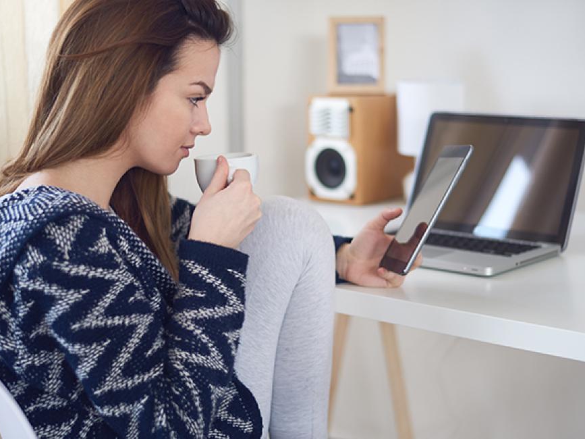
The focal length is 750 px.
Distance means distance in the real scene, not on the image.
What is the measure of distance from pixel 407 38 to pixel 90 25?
1204mm

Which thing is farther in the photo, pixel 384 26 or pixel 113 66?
pixel 384 26

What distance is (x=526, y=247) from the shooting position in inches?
49.4

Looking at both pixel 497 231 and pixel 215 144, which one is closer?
pixel 497 231

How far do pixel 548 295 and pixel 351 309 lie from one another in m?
0.27

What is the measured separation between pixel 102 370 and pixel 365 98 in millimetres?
1140

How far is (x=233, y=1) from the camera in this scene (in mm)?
1980

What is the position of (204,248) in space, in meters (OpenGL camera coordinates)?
(-0.10, -0.03, -0.83)

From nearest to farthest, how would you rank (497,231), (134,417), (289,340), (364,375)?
1. (134,417)
2. (289,340)
3. (497,231)
4. (364,375)

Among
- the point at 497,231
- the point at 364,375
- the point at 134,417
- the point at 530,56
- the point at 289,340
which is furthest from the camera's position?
the point at 364,375

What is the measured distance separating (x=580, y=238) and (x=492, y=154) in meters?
0.23

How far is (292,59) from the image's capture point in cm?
206

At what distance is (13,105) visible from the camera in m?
1.19

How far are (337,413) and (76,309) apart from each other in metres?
1.51

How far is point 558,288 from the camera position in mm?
1067

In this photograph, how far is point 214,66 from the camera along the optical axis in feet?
3.12

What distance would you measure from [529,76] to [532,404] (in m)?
0.79

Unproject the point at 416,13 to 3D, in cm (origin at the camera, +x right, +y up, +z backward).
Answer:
(31, 52, -189)

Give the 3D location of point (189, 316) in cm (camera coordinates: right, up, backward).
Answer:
(-11, -10, -79)

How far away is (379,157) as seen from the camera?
1.77 metres

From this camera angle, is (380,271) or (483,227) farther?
(483,227)

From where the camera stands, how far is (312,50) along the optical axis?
206 cm

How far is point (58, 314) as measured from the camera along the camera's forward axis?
715mm
